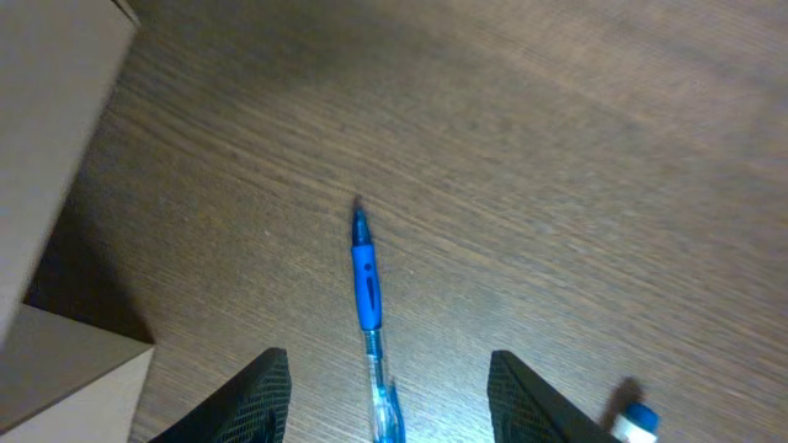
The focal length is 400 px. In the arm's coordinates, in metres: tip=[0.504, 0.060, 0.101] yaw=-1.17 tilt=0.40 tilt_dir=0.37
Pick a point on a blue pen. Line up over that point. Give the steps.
Blue pen: at (387, 416)
Spot straight below the gripper: (388, 284)
Error right in the image: about -0.001 m
Error up in the image: about -0.067 m
Image right, in the arm's axes = (cos(yaw), sin(yaw)) = (cos(-1.17), sin(-1.17)) = (0.390, -0.921)
Image up, in the arm's axes = (-sin(yaw), cos(yaw)) = (0.921, 0.390)
Move = error right * image right + error up * image up = -0.001 * (0.390, -0.921) + (-0.067) * (0.921, 0.390) = (-0.062, -0.025) m
Goal = tip + move = (0.504, 0.060) + (-0.062, -0.025) = (0.442, 0.035) m
Length of the move = sqrt((-0.062)^2 + (-0.025)^2) = 0.067 m
Lined up before moving (within 0.02 m)? 0.067 >= 0.02, so no
